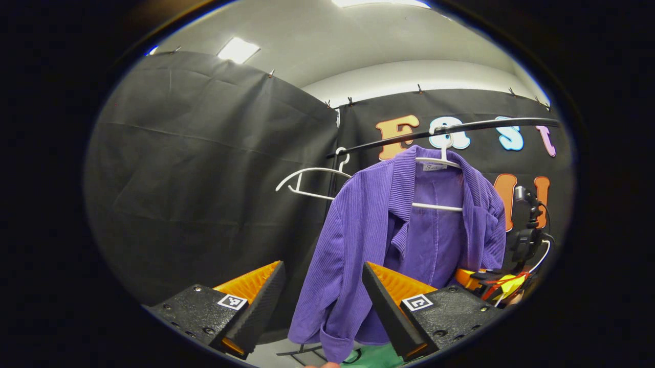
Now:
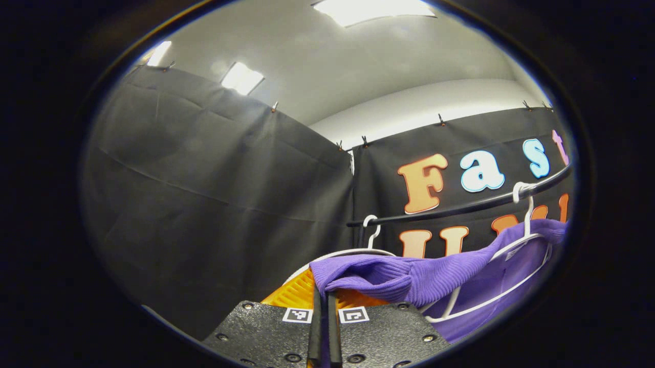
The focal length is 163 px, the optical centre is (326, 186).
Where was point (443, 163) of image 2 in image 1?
[415, 123]
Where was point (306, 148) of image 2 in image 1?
[297, 105]
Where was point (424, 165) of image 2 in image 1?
[399, 123]
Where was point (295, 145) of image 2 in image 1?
[288, 102]
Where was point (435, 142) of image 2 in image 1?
[411, 106]
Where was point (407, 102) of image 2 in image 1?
[399, 71]
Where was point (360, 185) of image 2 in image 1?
[344, 136]
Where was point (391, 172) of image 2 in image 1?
[370, 127]
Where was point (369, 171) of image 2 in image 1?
[352, 125]
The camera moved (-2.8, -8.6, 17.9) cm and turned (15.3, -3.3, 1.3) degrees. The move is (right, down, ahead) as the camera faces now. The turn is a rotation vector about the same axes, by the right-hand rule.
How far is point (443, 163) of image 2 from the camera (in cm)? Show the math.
Same point in image 1: (415, 123)
Lens distortion: too large to triangulate
Depth by eye ≈ 66.8 cm
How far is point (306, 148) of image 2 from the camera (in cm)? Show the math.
Same point in image 1: (297, 105)
Lens distortion: too large to triangulate
Depth by eye ≈ 92.9 cm
